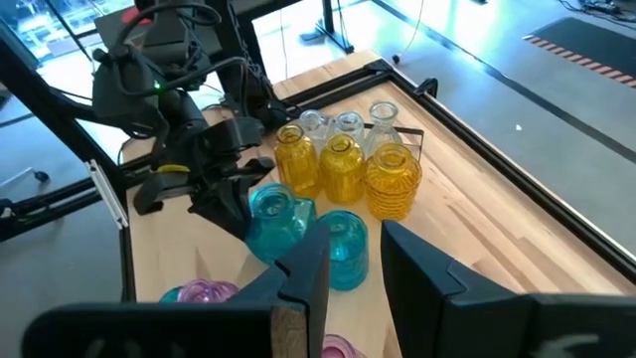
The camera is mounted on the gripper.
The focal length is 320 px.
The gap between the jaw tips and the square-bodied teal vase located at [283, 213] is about 0.255 m.
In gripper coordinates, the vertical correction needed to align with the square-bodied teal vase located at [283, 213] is 0.104 m down.
